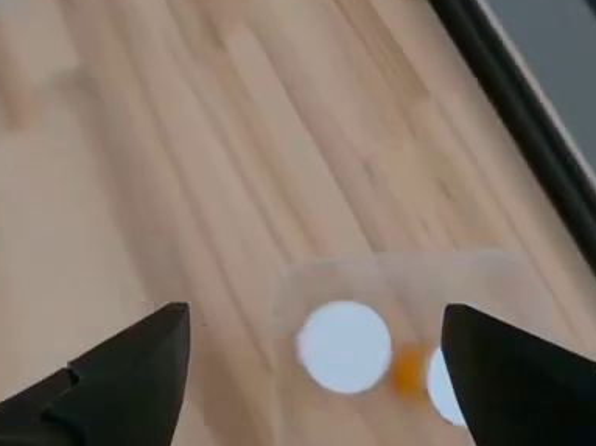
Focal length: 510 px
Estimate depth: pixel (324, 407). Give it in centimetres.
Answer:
31.2 centimetres
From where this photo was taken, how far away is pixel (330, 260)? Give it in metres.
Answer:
0.335 metres
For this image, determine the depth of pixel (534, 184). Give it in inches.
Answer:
14.3 inches
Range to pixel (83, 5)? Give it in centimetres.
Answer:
36.0 centimetres
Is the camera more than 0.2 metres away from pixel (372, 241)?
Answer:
yes
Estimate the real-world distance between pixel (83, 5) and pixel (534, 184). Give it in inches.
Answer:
13.7 inches
